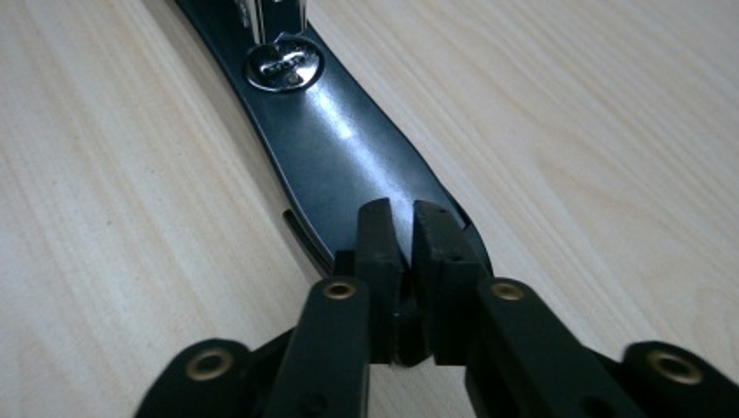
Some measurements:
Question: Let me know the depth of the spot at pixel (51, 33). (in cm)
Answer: It's about 14.4 cm away.

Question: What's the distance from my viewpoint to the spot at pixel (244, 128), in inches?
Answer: That's 5.5 in.

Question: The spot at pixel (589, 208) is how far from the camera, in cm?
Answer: 14.9 cm, roughly.

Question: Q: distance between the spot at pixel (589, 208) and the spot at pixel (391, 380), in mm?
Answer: Estimated: 102 mm.

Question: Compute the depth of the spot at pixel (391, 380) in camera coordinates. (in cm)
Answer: About 11.5 cm from the camera.

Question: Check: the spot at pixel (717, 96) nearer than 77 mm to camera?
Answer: no

